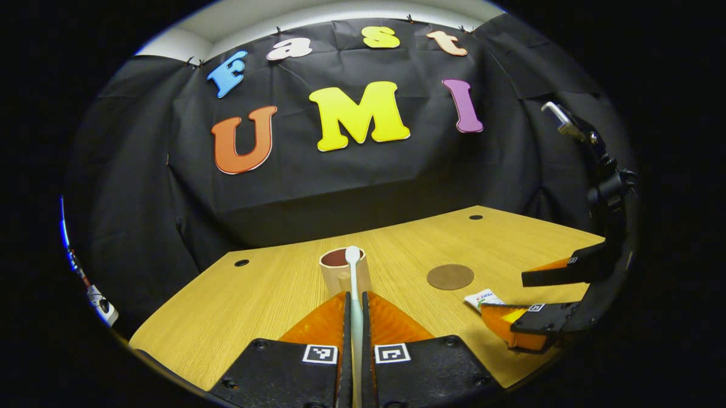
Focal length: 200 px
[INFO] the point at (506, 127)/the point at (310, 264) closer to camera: point at (310, 264)
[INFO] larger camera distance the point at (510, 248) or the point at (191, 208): point at (191, 208)
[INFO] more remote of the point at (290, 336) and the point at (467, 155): point at (467, 155)
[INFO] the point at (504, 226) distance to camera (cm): 46
